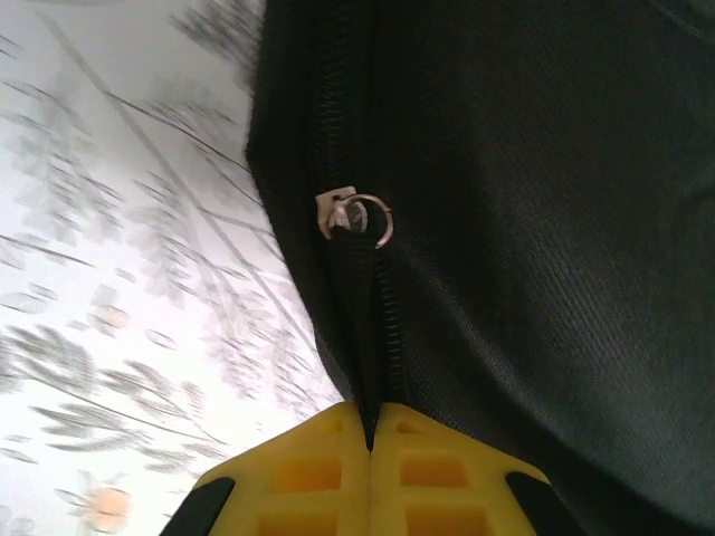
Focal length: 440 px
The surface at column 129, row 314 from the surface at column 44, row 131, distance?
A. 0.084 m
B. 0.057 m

B.

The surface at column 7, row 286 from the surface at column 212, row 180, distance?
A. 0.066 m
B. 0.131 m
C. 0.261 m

A.

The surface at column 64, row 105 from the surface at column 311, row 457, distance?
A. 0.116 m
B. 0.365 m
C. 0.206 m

A.

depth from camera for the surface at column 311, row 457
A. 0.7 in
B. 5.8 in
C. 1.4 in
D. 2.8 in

D.

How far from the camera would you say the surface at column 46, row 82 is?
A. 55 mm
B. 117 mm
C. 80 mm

B.

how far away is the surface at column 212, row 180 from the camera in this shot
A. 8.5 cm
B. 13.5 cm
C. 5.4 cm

B.

